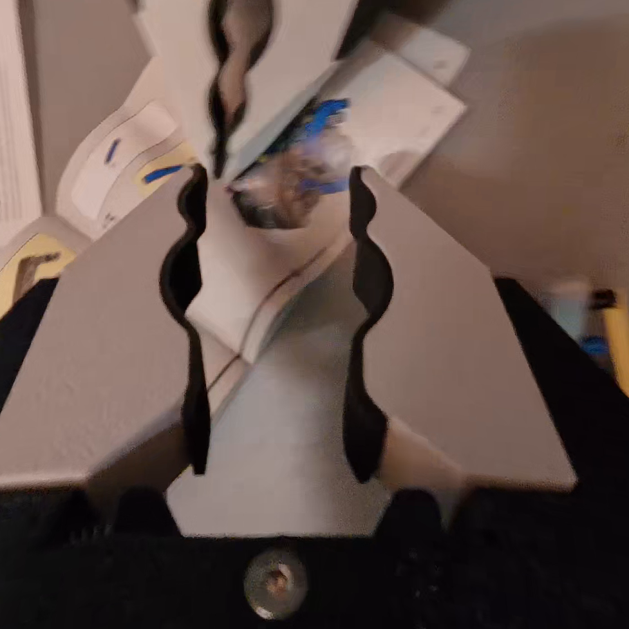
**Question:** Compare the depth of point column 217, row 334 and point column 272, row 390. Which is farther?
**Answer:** Point column 272, row 390.

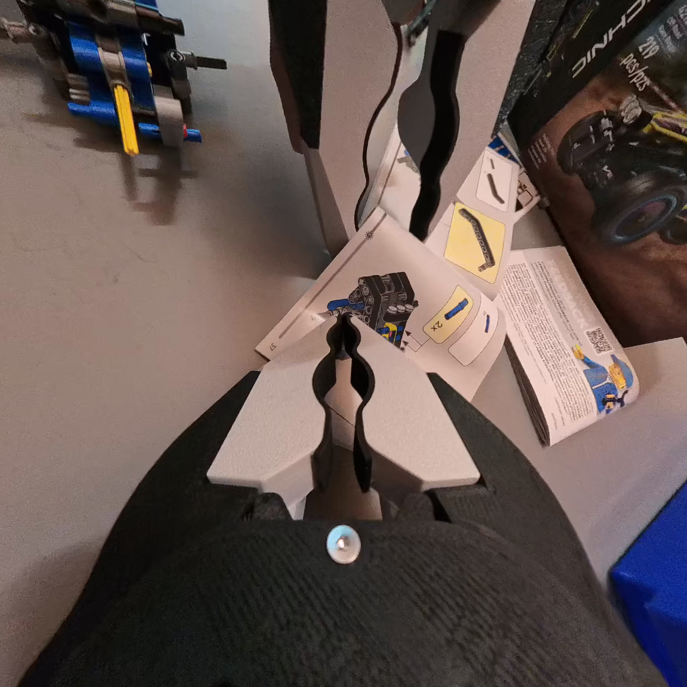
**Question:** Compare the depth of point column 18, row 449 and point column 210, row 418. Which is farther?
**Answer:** Point column 18, row 449.

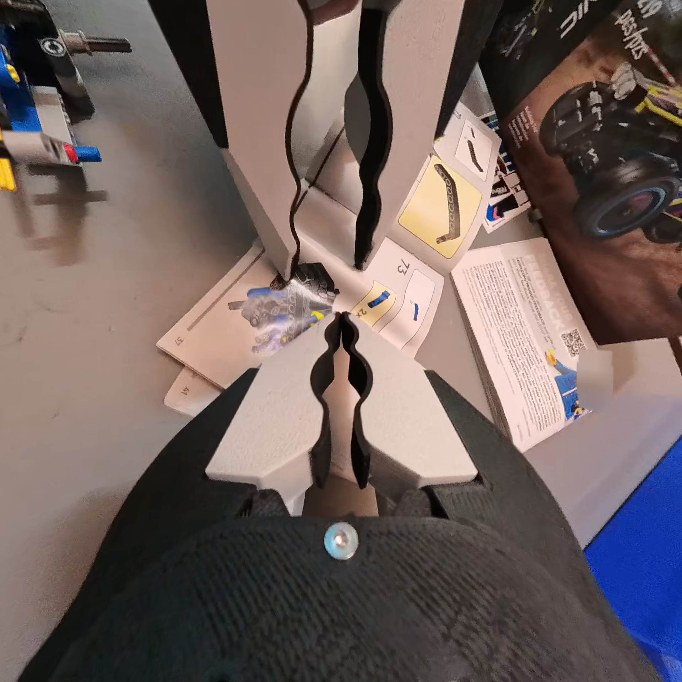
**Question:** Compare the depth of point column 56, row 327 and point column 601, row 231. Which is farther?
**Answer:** Point column 601, row 231.

